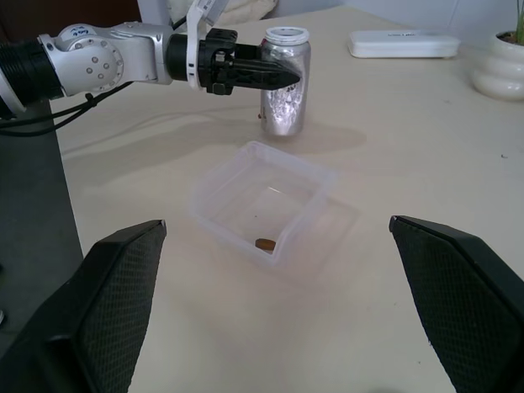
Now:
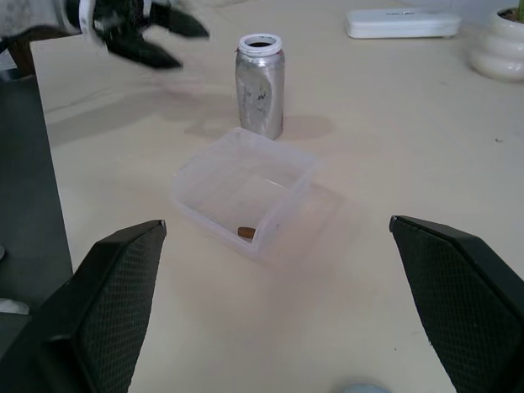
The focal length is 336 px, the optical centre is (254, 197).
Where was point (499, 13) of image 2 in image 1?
[497, 36]
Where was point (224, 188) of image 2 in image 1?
[240, 201]
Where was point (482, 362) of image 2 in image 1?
on the gripper
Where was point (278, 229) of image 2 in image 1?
[296, 241]
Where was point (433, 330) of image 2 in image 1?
on the gripper
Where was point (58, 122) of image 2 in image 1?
[70, 135]
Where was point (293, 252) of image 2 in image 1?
[313, 264]
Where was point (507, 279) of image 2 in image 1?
on the gripper
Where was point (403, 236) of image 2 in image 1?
on the gripper
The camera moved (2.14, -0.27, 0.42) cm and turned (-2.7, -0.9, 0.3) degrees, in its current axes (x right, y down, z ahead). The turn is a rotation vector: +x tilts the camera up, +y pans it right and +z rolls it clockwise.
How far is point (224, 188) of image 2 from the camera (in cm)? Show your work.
In image 1: (240, 201)
Lens distortion: small
With the camera's turn undone = (240, 201) rotated by (2.7, 0.9, -0.3) degrees = (245, 185)
Disparity in x = 245 - 224 = 21 px
Pixels from centre = 245 - 254 = -9 px
Depth = (focal length * move right - pixels from centre * move ahead) / disparity = (336 * 2.14 - (-9) * 0.42) / 21 = (719.04 - (-3.78)) / 21 = 722.82 / 21 = 34.4 cm
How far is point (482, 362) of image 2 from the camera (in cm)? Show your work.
In image 1: it moves with the camera, so can't triangulate
Depth by eye ~ 6.3 cm
